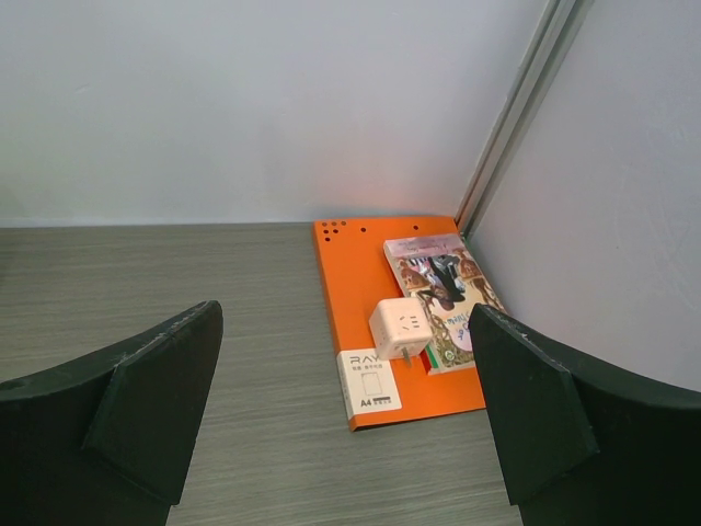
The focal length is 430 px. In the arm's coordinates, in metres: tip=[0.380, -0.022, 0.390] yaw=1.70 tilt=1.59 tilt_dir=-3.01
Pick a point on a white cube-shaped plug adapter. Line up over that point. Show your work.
White cube-shaped plug adapter: at (400, 329)
Going straight down, the gripper lands at: (309, 522)
Gap right in the image ≈ 0.090 m
Gap up in the image ≈ 0.186 m
Image right, in the arm's axes = (cos(yaw), sin(yaw)) = (cos(1.70), sin(1.70)) = (-0.129, 0.992)
Image up, in the arm's axes = (-sin(yaw), cos(yaw)) = (-0.992, -0.129)
Move = gap right × image right + gap up × image up = 0.090 × (-0.129, 0.992) + 0.186 × (-0.992, -0.129) = (-0.196, 0.065) m
Goal = tip + move = (0.380, -0.022) + (-0.196, 0.065) = (0.184, 0.043) m
Length of the move = √((-0.196)² + 0.065²) = 0.206 m
Lined up before moving (within 0.02 m)? 0.206 ≥ 0.02, so no
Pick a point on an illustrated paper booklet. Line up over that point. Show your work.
Illustrated paper booklet: at (444, 296)
Going straight down, the gripper lands at: (309, 522)
Gap right in the image ≈ 0.160 m
Gap up in the image ≈ 0.262 m
Image right, in the arm's axes = (cos(yaw), sin(yaw)) = (cos(1.70), sin(1.70)) = (-0.129, 0.992)
Image up, in the arm's axes = (-sin(yaw), cos(yaw)) = (-0.992, -0.129)
Move = gap right × image right + gap up × image up = 0.160 × (-0.129, 0.992) + 0.262 × (-0.992, -0.129) = (-0.281, 0.125) m
Goal = tip + move = (0.380, -0.022) + (-0.281, 0.125) = (0.099, 0.103) m
Length of the move = √((-0.281)² + 0.125²) = 0.308 m
Lined up before moving (within 0.02 m)? 0.308 ≥ 0.02, so no
